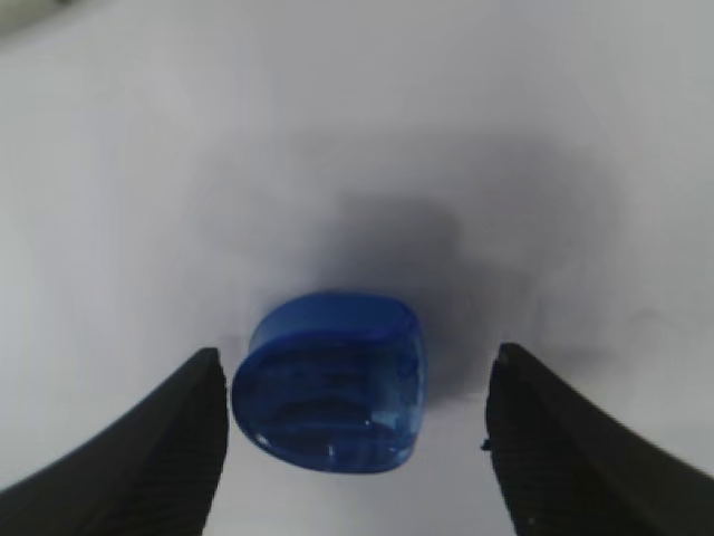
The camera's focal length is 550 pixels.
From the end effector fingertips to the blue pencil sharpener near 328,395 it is 0.009 m.
